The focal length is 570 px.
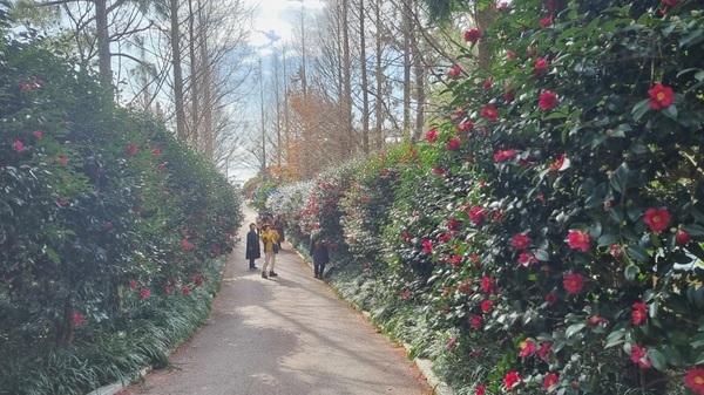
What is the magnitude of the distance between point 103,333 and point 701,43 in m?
6.51

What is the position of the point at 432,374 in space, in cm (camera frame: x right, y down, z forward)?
(85, 188, 609)

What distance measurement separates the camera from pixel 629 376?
10.5ft

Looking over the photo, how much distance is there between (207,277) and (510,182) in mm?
10036

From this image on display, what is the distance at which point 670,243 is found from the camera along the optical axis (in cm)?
223

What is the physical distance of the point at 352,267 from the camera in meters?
13.9

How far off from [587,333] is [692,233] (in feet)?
2.13

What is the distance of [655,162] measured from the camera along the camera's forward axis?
2.43m

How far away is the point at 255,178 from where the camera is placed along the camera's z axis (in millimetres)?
61812

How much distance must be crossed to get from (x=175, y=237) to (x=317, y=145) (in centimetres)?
1875

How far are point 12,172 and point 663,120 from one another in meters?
3.98

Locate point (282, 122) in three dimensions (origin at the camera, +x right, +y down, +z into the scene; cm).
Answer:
(-485, -522, 3994)

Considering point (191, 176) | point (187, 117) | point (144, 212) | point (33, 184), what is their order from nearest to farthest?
point (33, 184) < point (144, 212) < point (191, 176) < point (187, 117)

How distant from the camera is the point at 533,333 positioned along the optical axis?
10.7 feet

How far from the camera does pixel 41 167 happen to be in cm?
428

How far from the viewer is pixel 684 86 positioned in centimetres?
236

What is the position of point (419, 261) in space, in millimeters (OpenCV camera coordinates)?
(821, 785, 6988)

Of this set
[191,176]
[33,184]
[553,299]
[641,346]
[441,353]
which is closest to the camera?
[641,346]

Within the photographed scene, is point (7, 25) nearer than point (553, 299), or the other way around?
point (553, 299)

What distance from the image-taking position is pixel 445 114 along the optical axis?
4121 mm

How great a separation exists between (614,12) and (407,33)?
768 centimetres

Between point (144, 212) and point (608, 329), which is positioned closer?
point (608, 329)

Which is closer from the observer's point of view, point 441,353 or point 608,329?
point 608,329
